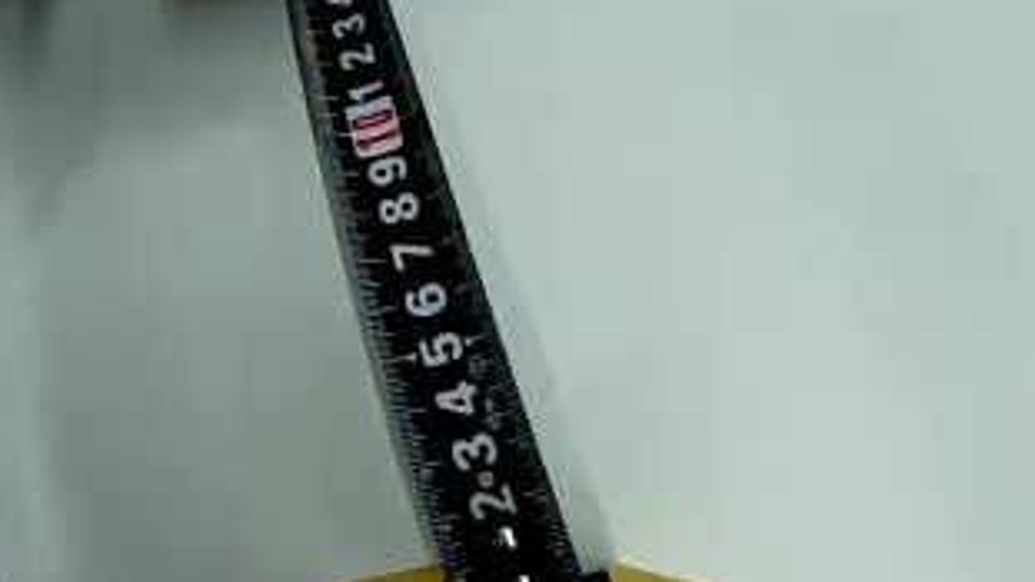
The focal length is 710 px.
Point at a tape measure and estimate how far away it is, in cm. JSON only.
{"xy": [457, 414], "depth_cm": 11.4}
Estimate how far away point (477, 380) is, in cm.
11.6
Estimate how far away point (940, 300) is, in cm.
13.8
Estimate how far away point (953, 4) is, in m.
0.163
